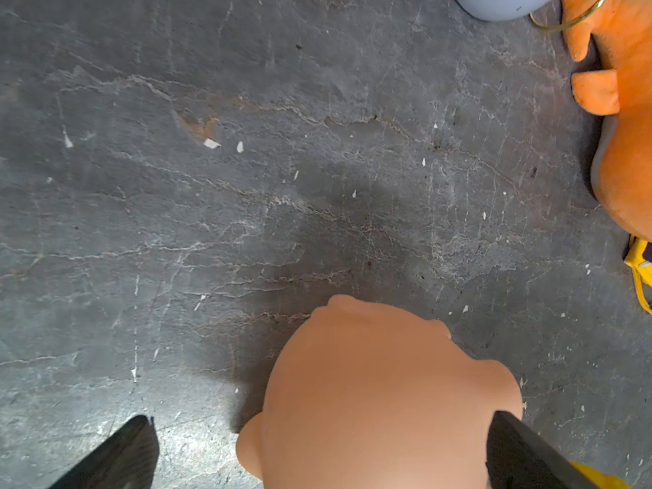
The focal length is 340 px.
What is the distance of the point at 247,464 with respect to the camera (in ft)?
0.566

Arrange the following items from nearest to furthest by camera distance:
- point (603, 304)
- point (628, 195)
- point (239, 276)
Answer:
1. point (239, 276)
2. point (628, 195)
3. point (603, 304)

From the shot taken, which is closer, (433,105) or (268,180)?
(268,180)

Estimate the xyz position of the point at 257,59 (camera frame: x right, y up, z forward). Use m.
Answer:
(-0.035, 0.087, 0.171)

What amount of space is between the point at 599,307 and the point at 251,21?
0.411 m

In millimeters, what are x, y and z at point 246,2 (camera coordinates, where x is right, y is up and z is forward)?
(-39, 111, 166)

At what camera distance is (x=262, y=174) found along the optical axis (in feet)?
0.591

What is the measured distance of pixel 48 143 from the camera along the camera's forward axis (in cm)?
13.8

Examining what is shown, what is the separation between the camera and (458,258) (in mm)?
256

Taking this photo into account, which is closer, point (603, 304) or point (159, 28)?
point (159, 28)

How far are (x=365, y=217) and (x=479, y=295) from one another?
12.5 centimetres

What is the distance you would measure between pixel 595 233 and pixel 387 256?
0.251m

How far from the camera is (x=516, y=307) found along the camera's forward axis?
0.295 meters

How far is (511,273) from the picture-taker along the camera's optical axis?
286 millimetres

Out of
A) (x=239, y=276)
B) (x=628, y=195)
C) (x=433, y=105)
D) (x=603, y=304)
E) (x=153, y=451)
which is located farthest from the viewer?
(x=603, y=304)

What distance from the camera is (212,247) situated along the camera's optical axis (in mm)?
173

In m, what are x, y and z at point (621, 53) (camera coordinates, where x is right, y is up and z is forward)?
(0.235, 0.142, 0.274)

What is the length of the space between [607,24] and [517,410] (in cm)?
29.5

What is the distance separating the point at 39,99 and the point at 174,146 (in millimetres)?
52

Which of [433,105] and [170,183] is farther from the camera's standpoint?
[433,105]

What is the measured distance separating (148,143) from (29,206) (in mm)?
52

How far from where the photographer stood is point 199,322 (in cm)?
17.5

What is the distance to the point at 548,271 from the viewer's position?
309 millimetres
